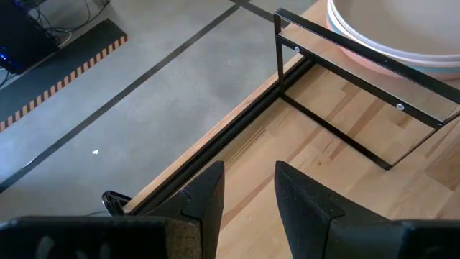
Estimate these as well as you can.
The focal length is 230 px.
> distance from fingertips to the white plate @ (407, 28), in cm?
27.6
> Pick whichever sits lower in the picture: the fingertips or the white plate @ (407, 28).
the fingertips
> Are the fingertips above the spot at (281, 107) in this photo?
no
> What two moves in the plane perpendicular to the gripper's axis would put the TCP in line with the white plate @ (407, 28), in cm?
right by 18.8; up by 7.6
